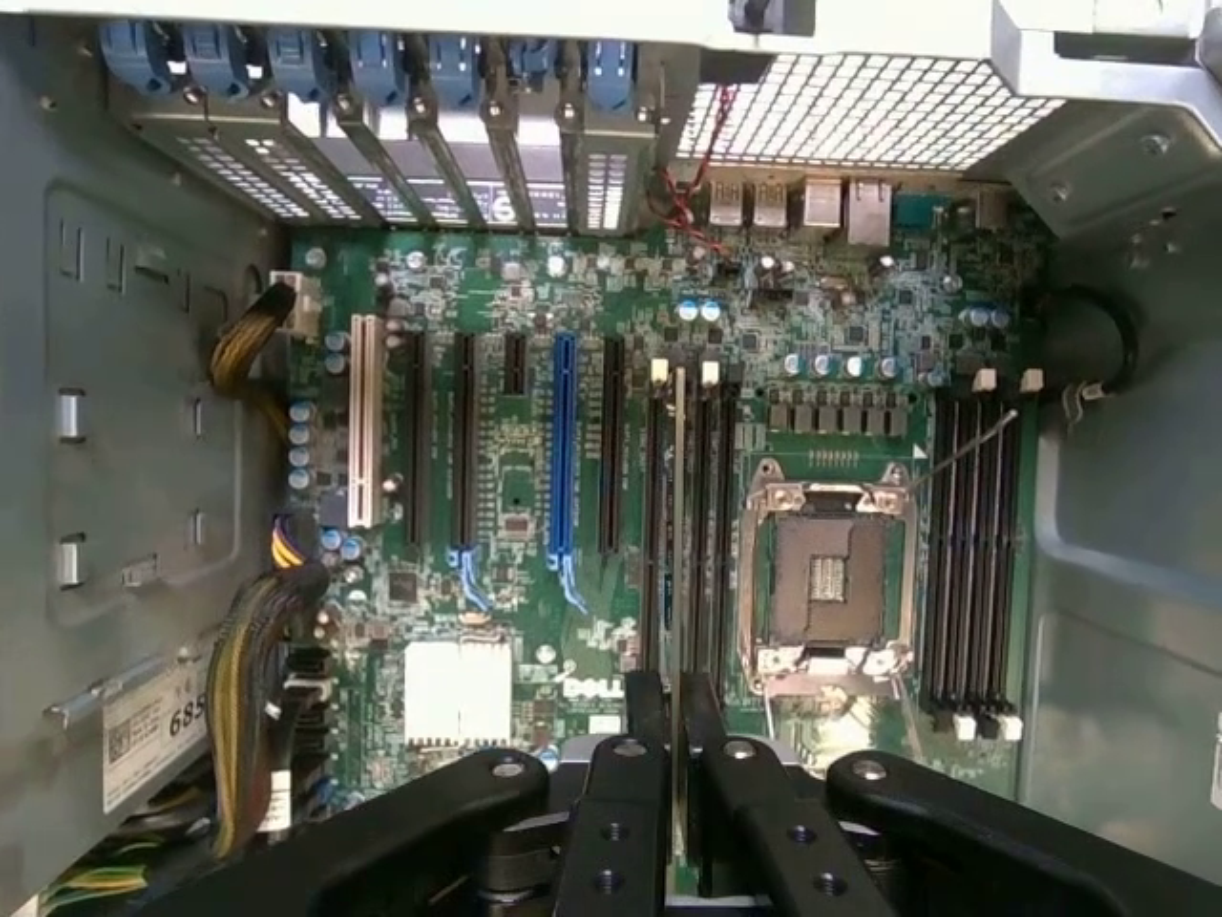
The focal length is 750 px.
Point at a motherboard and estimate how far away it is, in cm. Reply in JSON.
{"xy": [587, 459], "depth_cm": 31.9}
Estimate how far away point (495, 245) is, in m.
0.315
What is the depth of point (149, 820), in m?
0.242
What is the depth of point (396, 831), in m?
0.085
